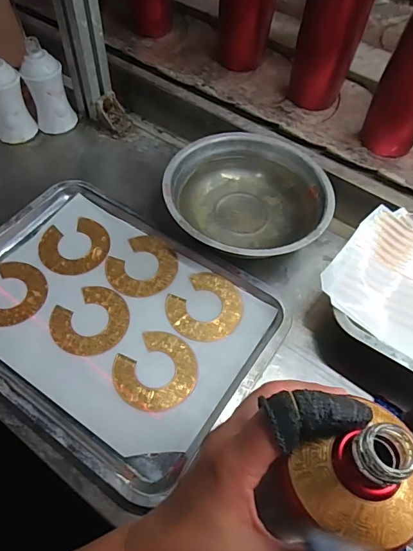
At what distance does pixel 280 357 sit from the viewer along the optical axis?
0.426 metres

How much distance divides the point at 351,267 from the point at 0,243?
1.304ft

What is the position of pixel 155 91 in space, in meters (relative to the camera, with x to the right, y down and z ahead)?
(-0.080, -0.288, 0.646)

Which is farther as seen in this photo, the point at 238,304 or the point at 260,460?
the point at 238,304

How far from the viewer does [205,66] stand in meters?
0.696

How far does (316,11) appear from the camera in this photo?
0.554 metres

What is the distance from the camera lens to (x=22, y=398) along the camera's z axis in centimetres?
36.3

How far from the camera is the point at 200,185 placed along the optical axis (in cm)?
54.0

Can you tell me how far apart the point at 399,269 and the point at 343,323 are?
10.7 cm

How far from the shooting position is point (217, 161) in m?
0.548

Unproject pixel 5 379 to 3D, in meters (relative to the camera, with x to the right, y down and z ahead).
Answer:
(-0.192, 0.100, 0.375)

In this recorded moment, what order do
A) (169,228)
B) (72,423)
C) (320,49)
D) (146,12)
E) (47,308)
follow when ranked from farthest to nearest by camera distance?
(146,12) > (320,49) > (169,228) > (47,308) > (72,423)

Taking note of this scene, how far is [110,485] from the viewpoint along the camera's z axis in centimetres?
32.9

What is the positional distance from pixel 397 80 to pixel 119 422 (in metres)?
0.518

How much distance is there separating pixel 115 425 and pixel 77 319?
0.126m

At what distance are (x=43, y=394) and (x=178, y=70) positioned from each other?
21.64 inches

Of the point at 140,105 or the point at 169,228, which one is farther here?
the point at 140,105

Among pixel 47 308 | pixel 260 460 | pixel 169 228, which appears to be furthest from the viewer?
pixel 169 228

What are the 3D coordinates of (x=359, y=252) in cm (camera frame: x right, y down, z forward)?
(16.2, -2.3, 44.1)

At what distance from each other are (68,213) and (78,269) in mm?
83

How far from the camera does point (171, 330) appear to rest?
0.436 metres

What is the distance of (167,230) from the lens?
1.651 ft

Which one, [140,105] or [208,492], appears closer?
[208,492]
